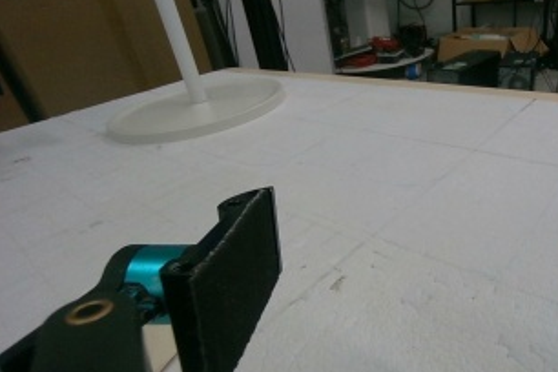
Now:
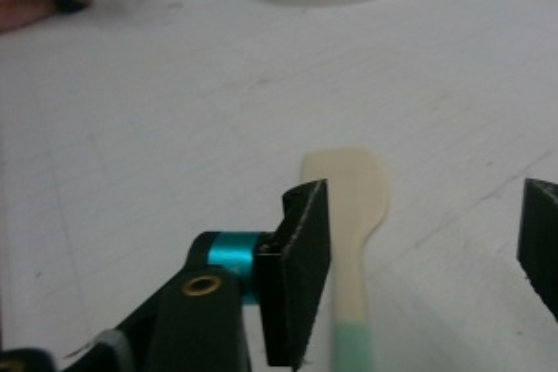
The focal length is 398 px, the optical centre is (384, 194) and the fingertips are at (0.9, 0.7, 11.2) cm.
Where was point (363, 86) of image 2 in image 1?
[198, 212]
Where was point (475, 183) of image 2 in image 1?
[286, 289]
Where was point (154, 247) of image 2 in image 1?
out of view
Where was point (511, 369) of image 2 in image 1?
out of view
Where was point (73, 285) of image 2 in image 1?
out of view
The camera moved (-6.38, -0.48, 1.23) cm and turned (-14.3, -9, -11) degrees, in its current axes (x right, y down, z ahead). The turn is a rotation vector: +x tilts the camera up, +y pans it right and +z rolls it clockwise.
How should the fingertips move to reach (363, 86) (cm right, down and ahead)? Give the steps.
In image 1: (198, 212)
Lens distortion: small
Corrected for the turn = (198, 212) rotated by (14.3, 9, 11) degrees = (275, 84)
Shift in x = 275 - 363 = -88 px
Pixels from centre = 275 - 384 = -109 px
Depth = (focal length · move right - pixels from centre · move ahead) / shift = (398 · (-6.38) - (-109) · 1.23) / (-88) = (-2539.24 - (-134.07)) / (-88) = -2405.17 / (-88) = 27.3 cm
Right of the camera = (x - centre x) · depth / focal length = (363 - 384) · 27.3 / 398 = -1.4 cm
Down from the camera = (y - centre y) · depth / focal length = (86 - 194) · 27.3 / 398 = -7.4 cm
From the fingertips = (right, down, depth) - fingertips = (-1.4, -7.4, 27.3) - (0.9, 0.7, 11.2) = (-2.3, -8.1, 16.1) cm
If I closed now, would that point be between the fingertips? no
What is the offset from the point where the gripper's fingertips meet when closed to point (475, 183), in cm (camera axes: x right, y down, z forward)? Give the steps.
In image 1: (286, 289)
Lens distortion: small
Corrected for the turn = (286, 289) rotated by (14.3, 9, 11) degrees = (346, 174)
Shift in x = 346 - 475 = -129 px
Pixels from centre = 346 - 384 = -38 px
Depth = (focal length · move right - pixels from centre · move ahead) / shift = (398 · (-6.38) - (-38) · 1.23) / (-129) = (-2539.24 - (-46.74)) / (-129) = -2492.5 / (-129) = 19.3 cm
Right of the camera = (x - centre x) · depth / focal length = (475 - 384) · 19.3 / 398 = 4.4 cm
Down from the camera = (y - centre y) · depth / focal length = (183 - 194) · 19.3 / 398 = -0.5 cm
From the fingertips = (right, down, depth) - fingertips = (4.4, -0.5, 19.3) - (0.9, 0.7, 11.2) = (3.5, -1.2, 8.1) cm
If I closed now, would that point be between the fingertips? no
